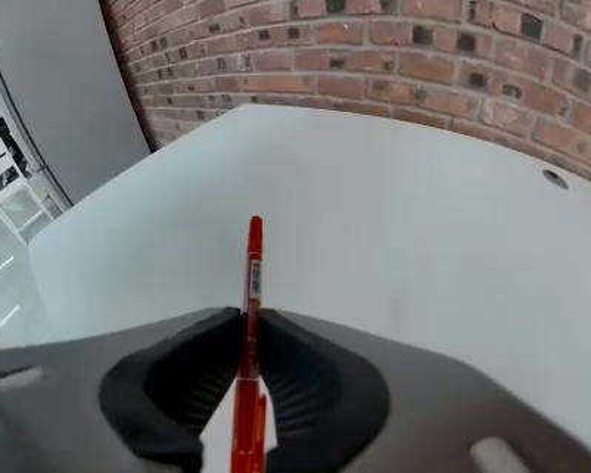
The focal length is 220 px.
The point at x=401, y=205 or the point at x=71, y=165, farther from camera?

The point at x=71, y=165

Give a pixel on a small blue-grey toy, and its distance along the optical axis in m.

No small blue-grey toy visible

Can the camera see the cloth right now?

No

Distance from the point at x=202, y=335 to the point at x=202, y=291? Give it in m. Roughly is fine.

0.13 m

How far does the camera sit from the pen? Give it in m. Roughly is fine.

0.13 m

